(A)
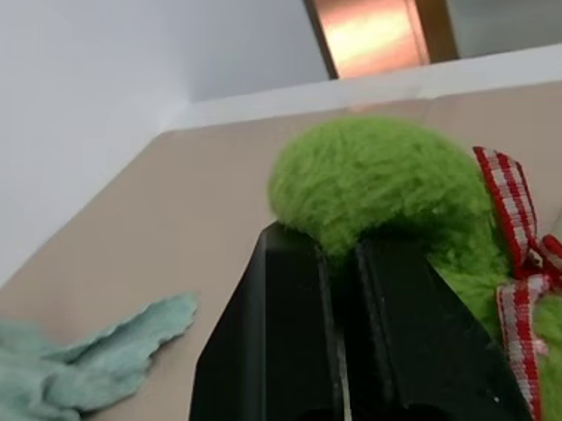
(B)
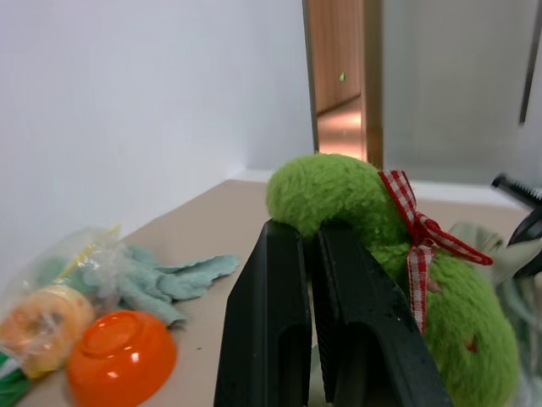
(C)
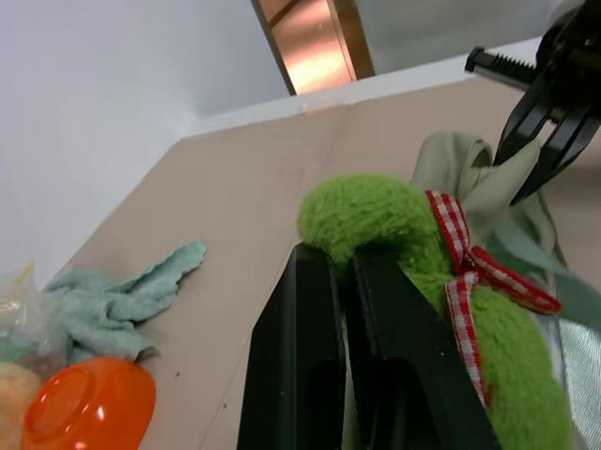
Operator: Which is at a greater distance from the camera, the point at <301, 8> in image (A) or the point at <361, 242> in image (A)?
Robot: As for the point at <301, 8> in image (A) and the point at <361, 242> in image (A), the farther away is the point at <301, 8> in image (A).
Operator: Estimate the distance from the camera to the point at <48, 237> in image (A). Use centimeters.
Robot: The distance from the camera to the point at <48, 237> in image (A) comes out to 66.3 centimeters.
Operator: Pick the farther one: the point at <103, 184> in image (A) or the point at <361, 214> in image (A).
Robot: Checking the point at <103, 184> in image (A) against the point at <361, 214> in image (A), the farther from the camera turns out to be the point at <103, 184> in image (A).
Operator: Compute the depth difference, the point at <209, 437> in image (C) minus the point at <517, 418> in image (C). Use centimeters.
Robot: Taking the point at <517, 418> in image (C) as the reference, the point at <209, 437> in image (C) is farther away by 20.4 centimeters.
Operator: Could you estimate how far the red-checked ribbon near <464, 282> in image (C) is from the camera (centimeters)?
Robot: The red-checked ribbon near <464, 282> in image (C) lies at roughly 8.6 centimeters from the camera.
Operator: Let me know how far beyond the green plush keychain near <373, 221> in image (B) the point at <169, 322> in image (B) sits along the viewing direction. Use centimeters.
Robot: The front-to-back separation from the green plush keychain near <373, 221> in image (B) back to the point at <169, 322> in image (B) is 28.6 centimeters.
